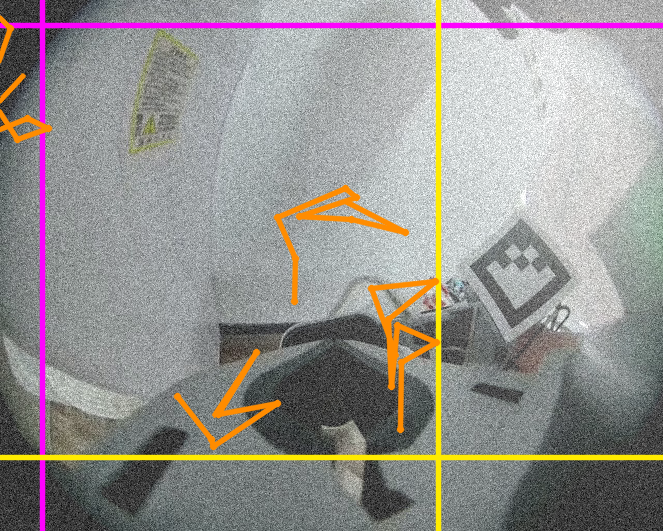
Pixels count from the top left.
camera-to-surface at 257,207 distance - 269 mm.
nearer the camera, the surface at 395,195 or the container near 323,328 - The container near 323,328.
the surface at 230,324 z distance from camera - 503 mm.
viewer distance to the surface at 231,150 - 185 mm.
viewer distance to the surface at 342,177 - 279 mm.
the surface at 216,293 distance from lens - 380 mm.
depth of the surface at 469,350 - 83 mm.
